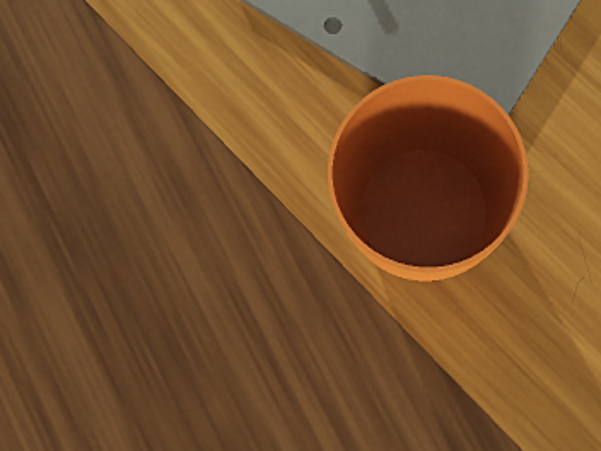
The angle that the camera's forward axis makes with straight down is 10°.
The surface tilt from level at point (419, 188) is 0°.
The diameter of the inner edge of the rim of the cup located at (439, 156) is 6.6 cm.
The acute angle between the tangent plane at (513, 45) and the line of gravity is 90°.
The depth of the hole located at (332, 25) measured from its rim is 0.4 cm.
